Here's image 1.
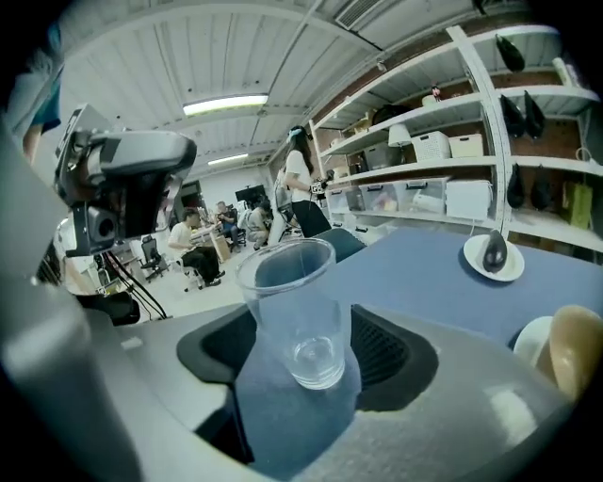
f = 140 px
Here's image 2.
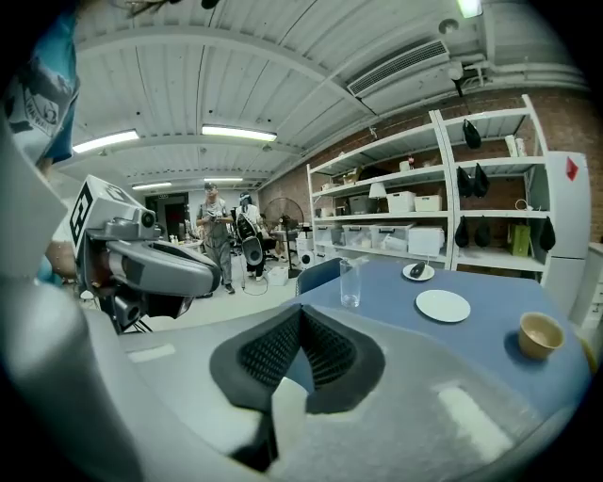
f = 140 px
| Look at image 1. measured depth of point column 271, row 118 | 8.8 feet |
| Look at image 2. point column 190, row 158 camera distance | 9.2 feet |
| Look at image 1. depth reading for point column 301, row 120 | 9.0 feet |
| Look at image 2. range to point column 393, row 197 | 4.4 feet |
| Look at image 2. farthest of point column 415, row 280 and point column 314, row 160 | Point column 314, row 160 |
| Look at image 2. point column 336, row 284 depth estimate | 1.7 feet |
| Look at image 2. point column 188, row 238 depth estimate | 10.5 feet |
